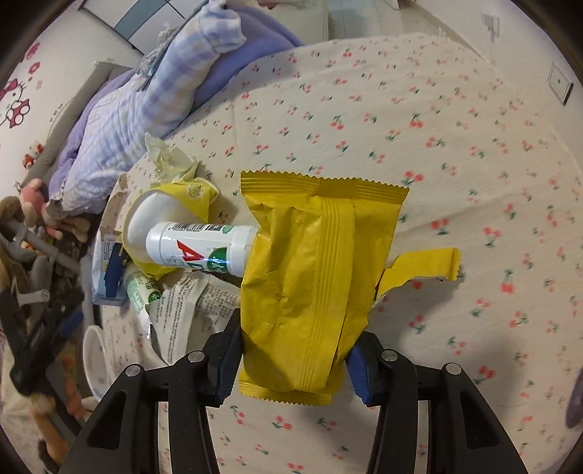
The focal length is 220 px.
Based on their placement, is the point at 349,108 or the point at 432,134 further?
the point at 349,108

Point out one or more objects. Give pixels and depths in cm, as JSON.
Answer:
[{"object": "white bottle", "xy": [197, 252], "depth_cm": 14.8}, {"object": "yellow paper cup", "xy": [175, 204], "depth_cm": 16.6}, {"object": "green-label bottle", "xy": [140, 292], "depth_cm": 19.1}, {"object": "yellow snack wrapper", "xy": [313, 284], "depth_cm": 8.2}, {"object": "printed foil wrapper", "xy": [190, 310], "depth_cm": 15.1}]

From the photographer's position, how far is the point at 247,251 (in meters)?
0.14

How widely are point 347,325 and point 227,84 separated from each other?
14.80 inches

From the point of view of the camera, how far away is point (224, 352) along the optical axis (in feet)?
0.25

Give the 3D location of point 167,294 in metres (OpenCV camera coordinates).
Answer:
(-0.098, 0.029, 0.153)

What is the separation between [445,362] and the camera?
112 mm

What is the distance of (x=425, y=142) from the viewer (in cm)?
15.0

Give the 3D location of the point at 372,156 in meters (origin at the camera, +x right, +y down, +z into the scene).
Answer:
(0.066, -0.084, 0.166)

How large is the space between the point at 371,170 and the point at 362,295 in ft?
0.40

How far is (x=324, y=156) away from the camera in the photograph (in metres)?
0.18

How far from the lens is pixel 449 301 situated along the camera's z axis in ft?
0.40

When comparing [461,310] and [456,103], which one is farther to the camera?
[456,103]

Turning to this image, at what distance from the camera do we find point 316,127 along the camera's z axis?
0.20 m

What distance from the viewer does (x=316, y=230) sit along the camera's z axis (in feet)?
0.26

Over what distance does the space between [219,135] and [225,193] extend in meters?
0.10

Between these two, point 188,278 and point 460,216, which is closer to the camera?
point 460,216

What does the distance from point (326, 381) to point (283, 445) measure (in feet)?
0.35
